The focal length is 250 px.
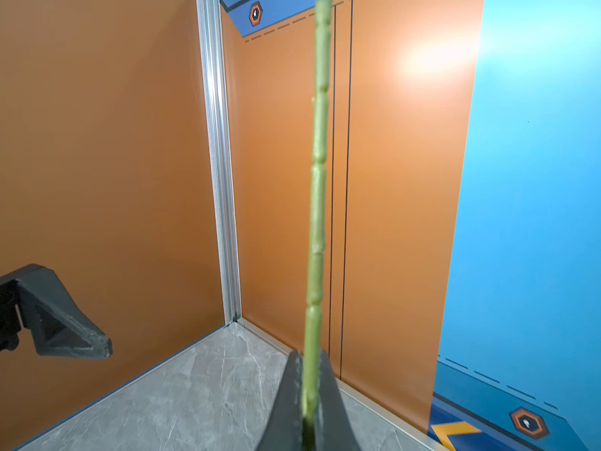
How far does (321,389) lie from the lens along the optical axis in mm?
74

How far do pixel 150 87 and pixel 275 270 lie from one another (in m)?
0.522

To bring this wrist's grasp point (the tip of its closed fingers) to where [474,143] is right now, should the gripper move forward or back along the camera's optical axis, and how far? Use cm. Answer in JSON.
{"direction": "forward", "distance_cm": 26.6}

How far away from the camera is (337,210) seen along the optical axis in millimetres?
545

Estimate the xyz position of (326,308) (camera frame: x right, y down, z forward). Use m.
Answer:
(0.065, 0.188, 0.620)

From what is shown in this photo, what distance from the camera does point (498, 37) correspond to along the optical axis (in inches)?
12.60

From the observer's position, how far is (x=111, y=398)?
1.917 feet

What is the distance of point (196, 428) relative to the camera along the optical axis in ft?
1.692

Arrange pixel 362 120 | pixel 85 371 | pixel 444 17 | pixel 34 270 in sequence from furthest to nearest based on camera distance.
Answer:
1. pixel 85 371
2. pixel 362 120
3. pixel 444 17
4. pixel 34 270

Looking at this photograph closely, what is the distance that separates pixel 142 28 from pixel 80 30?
0.116 m

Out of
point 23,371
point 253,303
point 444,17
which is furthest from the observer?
point 253,303

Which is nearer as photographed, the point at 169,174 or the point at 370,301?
the point at 370,301

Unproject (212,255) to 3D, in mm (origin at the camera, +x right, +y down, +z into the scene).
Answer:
(-270, 85, 798)

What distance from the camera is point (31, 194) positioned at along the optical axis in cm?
49.2

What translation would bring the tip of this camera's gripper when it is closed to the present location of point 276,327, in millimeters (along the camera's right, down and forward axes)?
(-74, 235, 672)

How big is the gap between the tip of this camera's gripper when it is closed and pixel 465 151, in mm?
401

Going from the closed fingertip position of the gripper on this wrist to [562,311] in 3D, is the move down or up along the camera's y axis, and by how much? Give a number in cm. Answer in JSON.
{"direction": "down", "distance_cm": 6.3}

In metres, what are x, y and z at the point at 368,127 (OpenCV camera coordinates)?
(0.127, -0.170, 0.462)

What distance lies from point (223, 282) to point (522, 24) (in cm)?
85.5

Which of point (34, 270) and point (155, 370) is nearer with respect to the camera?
point (34, 270)

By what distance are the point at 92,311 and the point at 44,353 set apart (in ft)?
1.557

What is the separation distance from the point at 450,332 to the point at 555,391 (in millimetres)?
142

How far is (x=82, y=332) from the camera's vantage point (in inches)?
7.39

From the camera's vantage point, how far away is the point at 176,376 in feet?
2.074

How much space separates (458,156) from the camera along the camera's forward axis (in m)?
0.378

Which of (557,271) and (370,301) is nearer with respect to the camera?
(557,271)

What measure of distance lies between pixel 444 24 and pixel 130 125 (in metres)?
0.645
